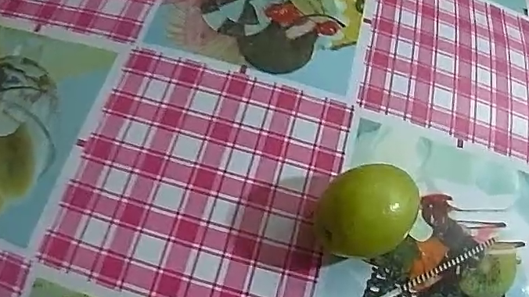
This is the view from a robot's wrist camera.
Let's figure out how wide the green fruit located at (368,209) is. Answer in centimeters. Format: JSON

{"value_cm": 4}

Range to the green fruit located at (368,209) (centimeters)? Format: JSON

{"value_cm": 19}

